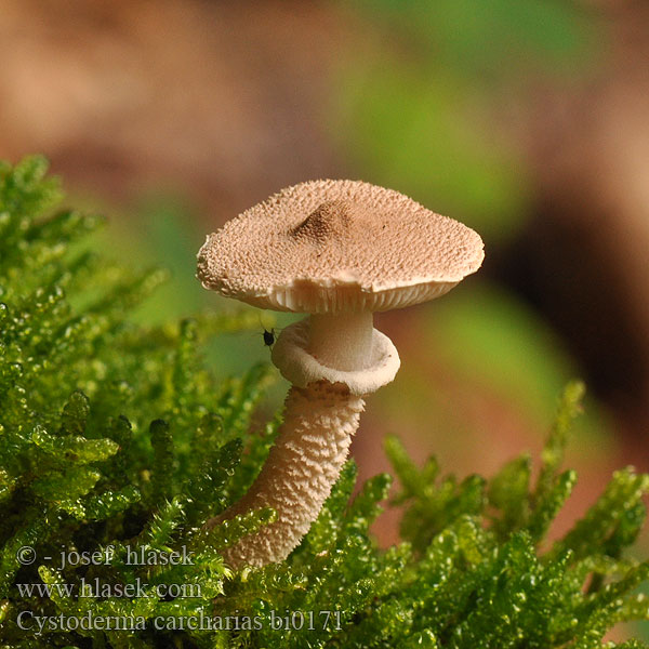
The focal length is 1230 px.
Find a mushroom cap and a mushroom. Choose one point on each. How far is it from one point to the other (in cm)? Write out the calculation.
Mushroom cap: pixel (338, 250), depth ≈ 12.8 cm
Mushroom: pixel (336, 336), depth ≈ 13.6 cm
Offset across the image ≈ 0.9 cm
Depth offset = 13.6 − 12.8 = 0.8 cm
Distance = √(offset across the image² + depth offset²) = √(0.9² + 0.8²) = 1.2 cm
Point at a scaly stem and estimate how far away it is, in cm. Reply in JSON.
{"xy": [297, 472], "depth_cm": 14.1}
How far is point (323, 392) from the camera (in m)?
0.138
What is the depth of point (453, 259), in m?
0.127
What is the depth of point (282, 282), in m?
0.123
